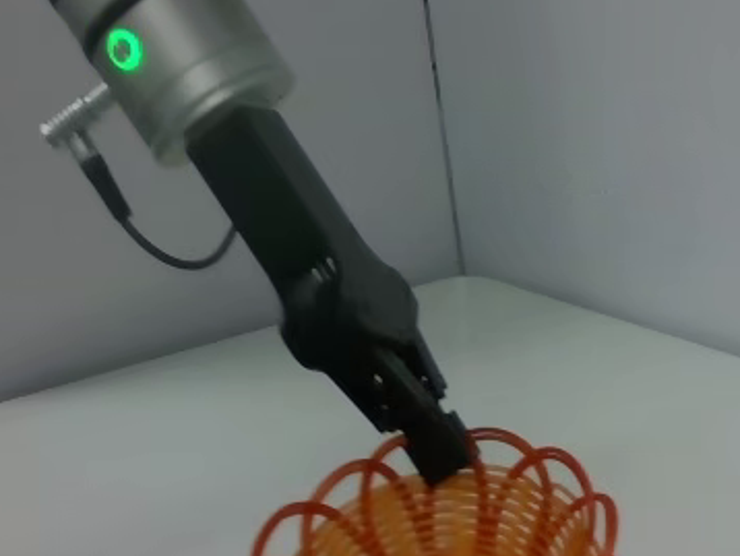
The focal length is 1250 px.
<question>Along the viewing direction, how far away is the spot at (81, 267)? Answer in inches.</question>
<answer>35.4 inches</answer>
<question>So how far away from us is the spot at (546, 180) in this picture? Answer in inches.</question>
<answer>34.6 inches</answer>
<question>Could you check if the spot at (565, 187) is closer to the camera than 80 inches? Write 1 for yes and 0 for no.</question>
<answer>1</answer>
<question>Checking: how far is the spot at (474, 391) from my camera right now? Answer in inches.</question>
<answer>29.1 inches</answer>
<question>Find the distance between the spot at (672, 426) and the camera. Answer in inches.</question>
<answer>25.3 inches</answer>
